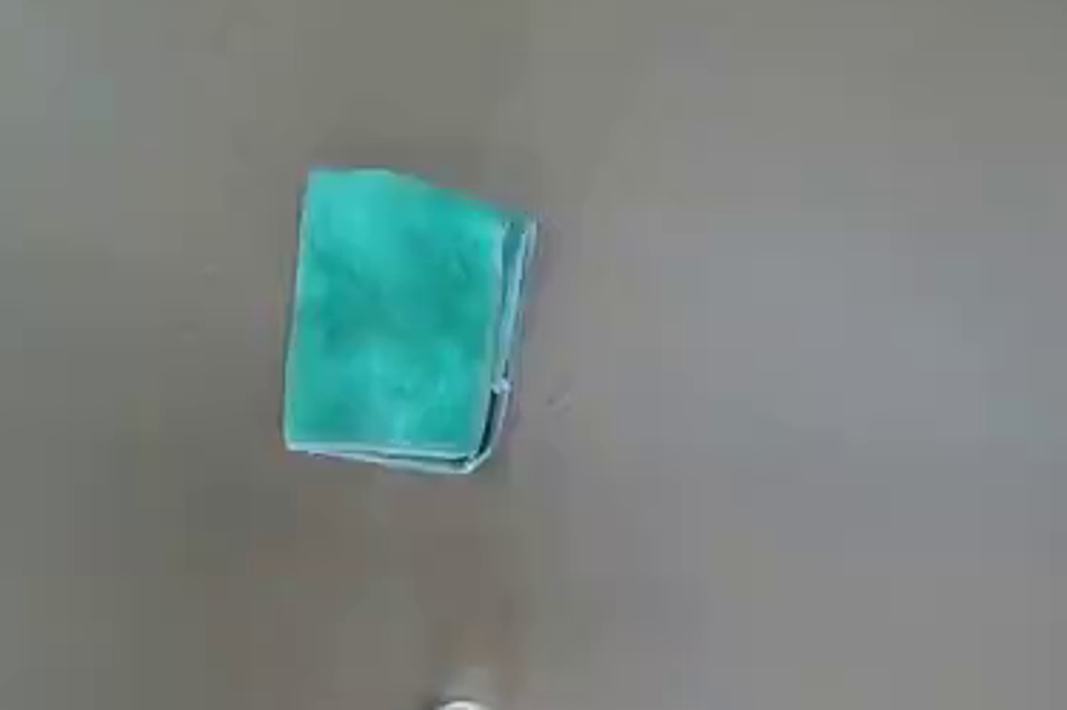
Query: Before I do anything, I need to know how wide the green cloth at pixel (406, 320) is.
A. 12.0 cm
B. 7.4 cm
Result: A
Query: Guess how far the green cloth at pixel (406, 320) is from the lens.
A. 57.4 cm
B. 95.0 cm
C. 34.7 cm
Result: A
